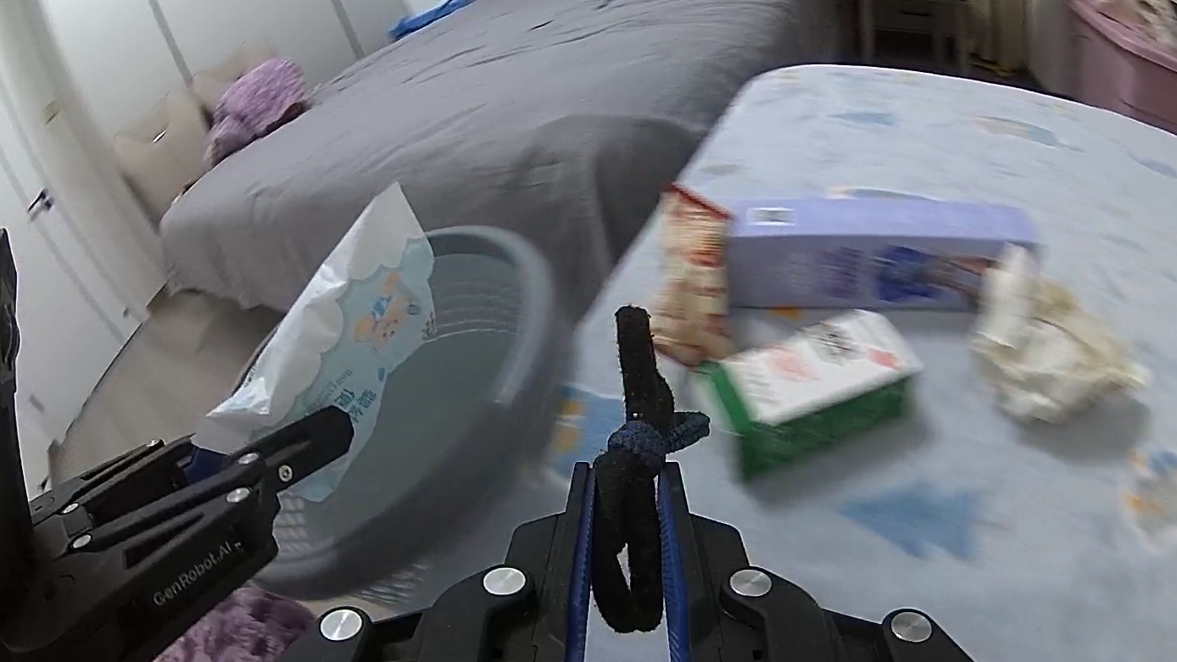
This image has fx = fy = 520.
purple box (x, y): (876, 264)
